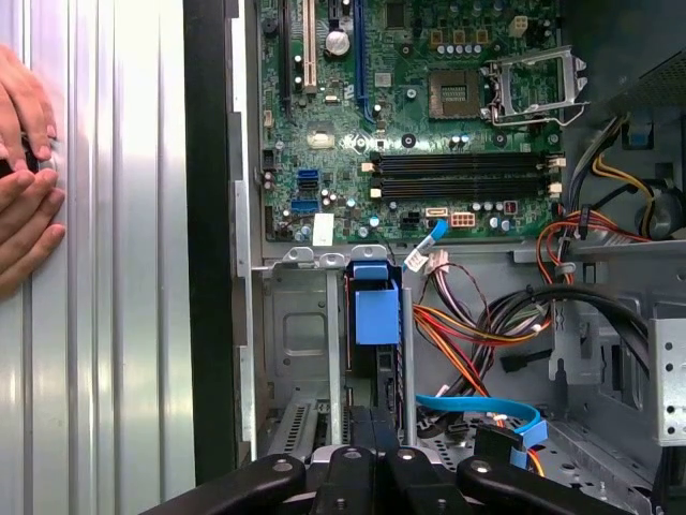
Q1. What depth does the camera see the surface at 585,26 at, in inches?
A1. 12.6 in.

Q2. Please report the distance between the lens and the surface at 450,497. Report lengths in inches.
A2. 3.6 in.

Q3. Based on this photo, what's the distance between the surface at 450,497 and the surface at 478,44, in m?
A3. 0.349 m.

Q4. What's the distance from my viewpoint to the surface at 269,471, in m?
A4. 0.104 m.

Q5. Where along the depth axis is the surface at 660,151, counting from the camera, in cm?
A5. 35.4 cm.

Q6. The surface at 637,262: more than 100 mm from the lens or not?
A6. Yes.

